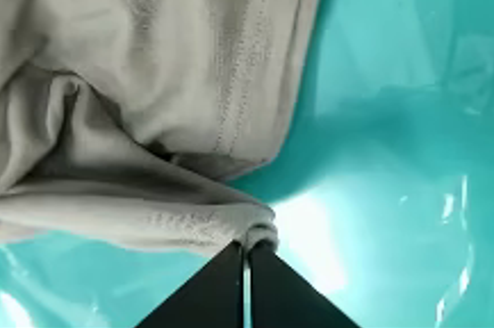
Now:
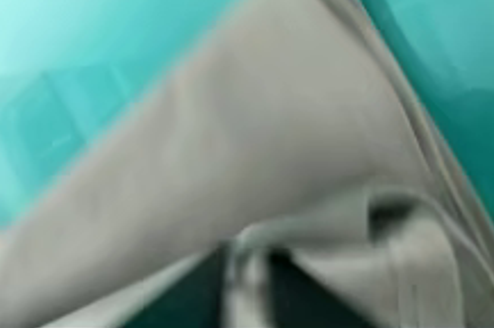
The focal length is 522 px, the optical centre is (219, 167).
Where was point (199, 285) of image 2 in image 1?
on the gripper
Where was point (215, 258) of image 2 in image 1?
on the gripper
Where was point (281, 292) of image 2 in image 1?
on the gripper
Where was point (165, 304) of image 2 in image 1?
on the gripper
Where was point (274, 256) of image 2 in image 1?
on the gripper
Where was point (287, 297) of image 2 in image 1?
on the gripper
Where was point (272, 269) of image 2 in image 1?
on the gripper
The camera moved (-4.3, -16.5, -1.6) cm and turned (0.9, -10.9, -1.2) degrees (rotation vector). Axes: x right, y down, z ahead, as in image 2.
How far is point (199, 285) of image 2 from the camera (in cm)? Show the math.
In image 1: it moves with the camera, so can't triangulate
Estimated depth ≈ 12.7 cm
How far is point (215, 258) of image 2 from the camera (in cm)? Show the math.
In image 1: it moves with the camera, so can't triangulate
Estimated depth ≈ 14.5 cm
